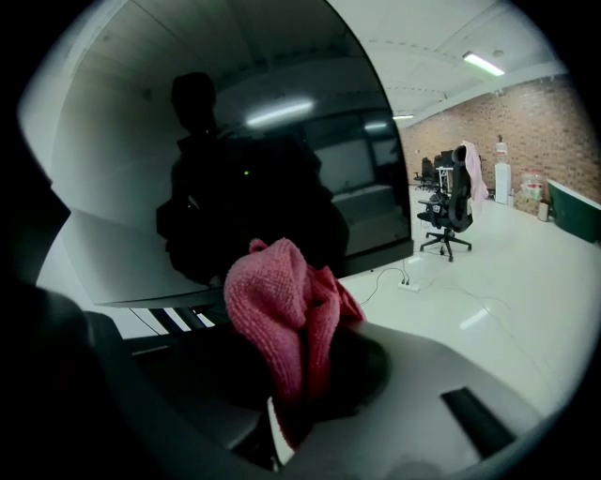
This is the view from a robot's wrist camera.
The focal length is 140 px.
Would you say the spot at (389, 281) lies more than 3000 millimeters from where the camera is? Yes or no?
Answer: No.
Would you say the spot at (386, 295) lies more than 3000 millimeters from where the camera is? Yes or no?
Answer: No.
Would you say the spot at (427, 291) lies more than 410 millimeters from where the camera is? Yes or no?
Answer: Yes.
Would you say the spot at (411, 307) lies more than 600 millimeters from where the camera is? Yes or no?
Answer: Yes.
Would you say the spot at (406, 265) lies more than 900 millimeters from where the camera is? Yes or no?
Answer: Yes.
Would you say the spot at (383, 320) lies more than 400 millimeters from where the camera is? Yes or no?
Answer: Yes.
